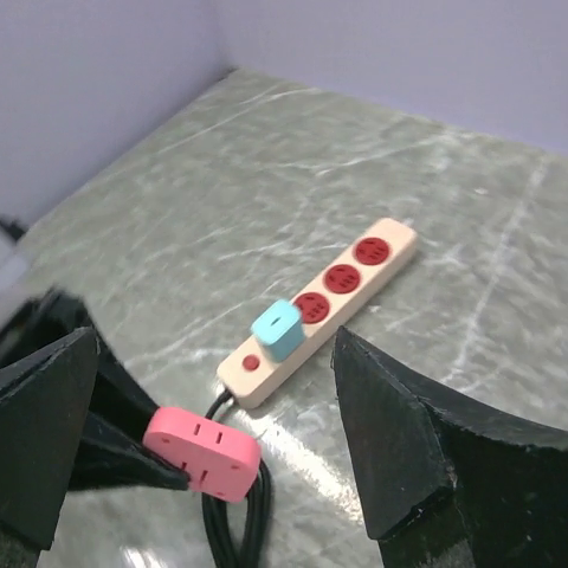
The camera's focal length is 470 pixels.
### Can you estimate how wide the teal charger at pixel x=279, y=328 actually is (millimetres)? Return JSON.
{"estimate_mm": 44}

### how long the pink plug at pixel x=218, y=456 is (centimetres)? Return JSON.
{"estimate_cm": 6.4}

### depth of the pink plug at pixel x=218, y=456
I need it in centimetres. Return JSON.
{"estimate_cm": 24.5}

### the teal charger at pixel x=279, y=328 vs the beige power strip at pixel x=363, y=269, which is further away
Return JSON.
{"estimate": "beige power strip"}

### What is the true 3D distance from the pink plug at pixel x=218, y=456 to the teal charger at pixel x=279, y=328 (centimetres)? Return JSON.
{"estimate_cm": 16.9}

